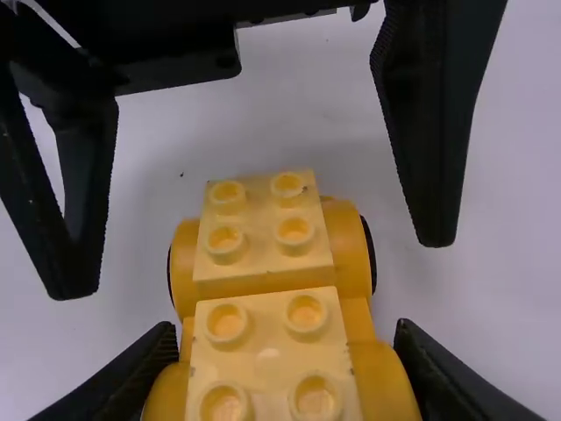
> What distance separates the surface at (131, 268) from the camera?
13.5 cm
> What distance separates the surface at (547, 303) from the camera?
10.8 cm
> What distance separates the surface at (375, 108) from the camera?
18.9 cm
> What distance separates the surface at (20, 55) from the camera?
8.6 cm
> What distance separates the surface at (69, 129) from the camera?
11.6 cm
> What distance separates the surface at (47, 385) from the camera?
10.8 cm
